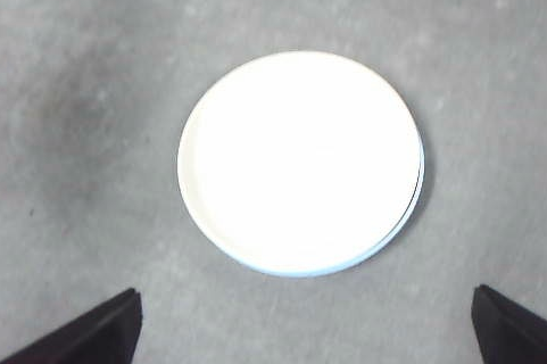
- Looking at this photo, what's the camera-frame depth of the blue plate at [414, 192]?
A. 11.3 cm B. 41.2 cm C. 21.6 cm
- B.
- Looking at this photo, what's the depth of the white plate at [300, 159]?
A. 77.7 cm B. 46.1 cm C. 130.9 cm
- B.
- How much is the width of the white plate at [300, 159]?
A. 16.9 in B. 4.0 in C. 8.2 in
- C.
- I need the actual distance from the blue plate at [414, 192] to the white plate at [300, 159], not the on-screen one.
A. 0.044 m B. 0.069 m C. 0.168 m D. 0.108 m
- D.
